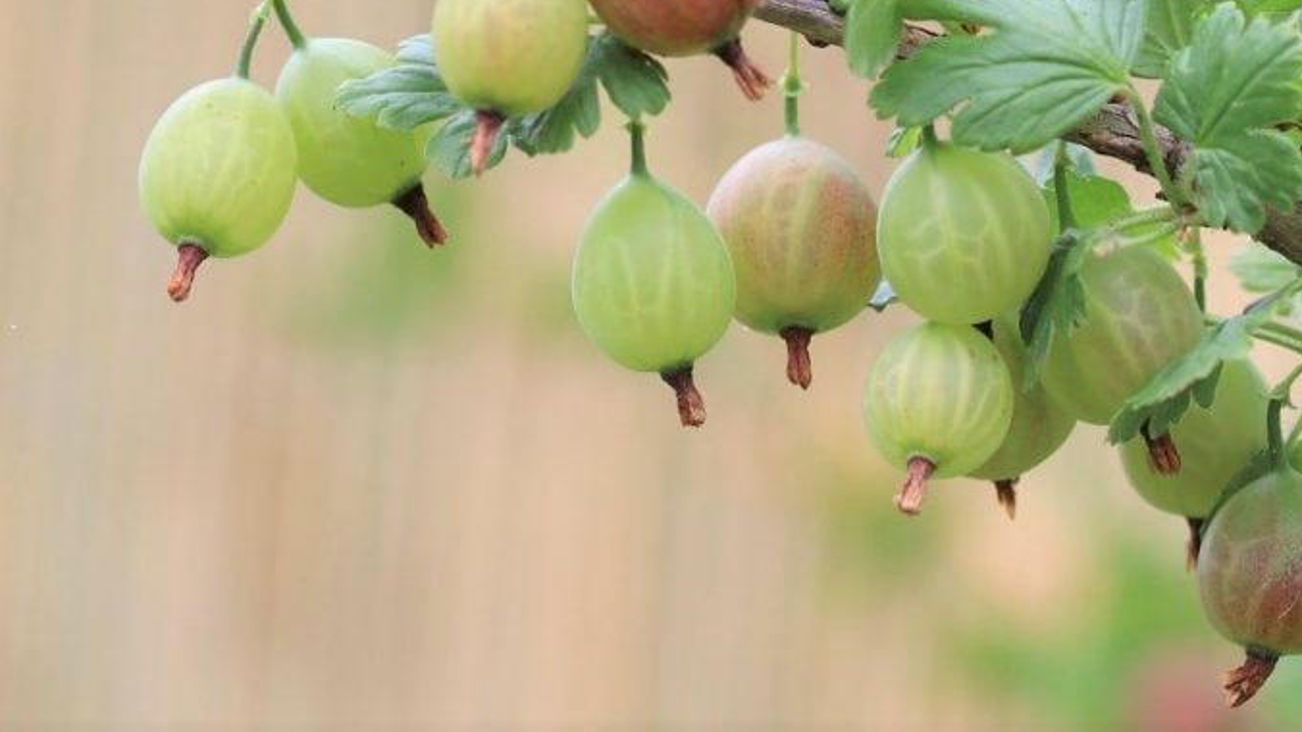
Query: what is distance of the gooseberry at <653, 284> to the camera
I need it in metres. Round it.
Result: 0.30 metres.
